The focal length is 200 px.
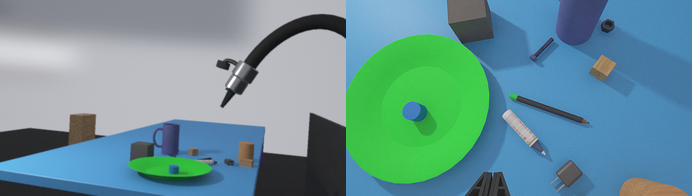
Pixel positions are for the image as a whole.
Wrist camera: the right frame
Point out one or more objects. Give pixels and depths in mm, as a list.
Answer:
- bolt (540, 49): 344 mm
- cube (602, 68): 310 mm
- plate (425, 83): 351 mm
- charger (568, 174): 283 mm
- marker (523, 130): 303 mm
- cylinder (415, 111): 317 mm

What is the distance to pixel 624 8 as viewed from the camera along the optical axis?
363 mm

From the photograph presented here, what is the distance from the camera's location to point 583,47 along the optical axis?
0.350 metres

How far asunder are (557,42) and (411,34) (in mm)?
275

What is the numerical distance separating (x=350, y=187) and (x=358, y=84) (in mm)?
165

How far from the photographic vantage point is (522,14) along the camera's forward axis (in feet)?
1.235

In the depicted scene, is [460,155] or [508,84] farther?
[508,84]

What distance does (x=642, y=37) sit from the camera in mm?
346

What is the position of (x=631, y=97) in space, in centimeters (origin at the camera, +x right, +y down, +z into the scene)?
(17.9, 0.0, 32.1)

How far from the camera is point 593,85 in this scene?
1.086 ft

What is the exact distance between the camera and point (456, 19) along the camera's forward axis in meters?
0.313

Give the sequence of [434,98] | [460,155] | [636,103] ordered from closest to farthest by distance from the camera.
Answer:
[460,155], [636,103], [434,98]

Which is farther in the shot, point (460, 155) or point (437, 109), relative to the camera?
point (437, 109)

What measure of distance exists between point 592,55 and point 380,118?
14.79 inches

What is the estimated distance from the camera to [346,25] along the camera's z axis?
0.401 m

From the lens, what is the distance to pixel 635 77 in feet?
1.079

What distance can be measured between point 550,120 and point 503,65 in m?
0.125

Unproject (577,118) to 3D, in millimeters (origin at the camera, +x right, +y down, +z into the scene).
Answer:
(90, 32, 310)
